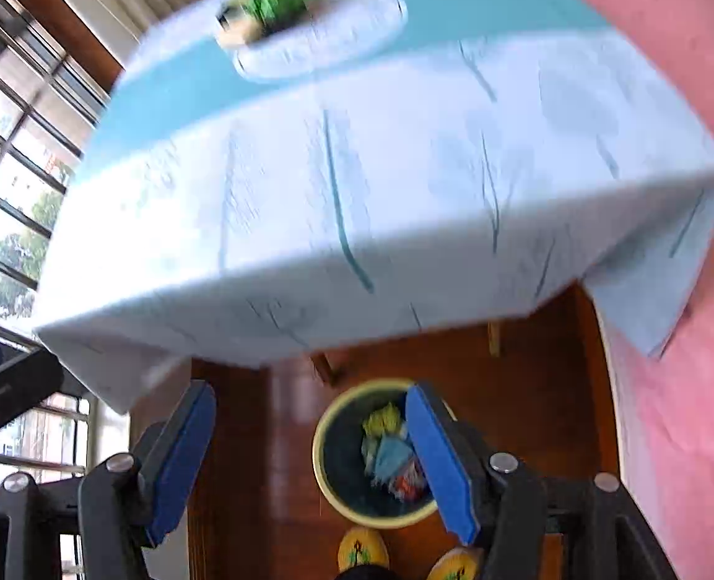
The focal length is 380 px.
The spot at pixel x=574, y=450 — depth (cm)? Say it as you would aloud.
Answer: Sixty-six centimetres
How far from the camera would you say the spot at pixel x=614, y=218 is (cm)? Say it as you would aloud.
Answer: Twenty-one centimetres
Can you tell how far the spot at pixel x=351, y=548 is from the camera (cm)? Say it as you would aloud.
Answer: Sixty-seven centimetres
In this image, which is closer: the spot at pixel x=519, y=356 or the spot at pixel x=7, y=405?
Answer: The spot at pixel x=7, y=405
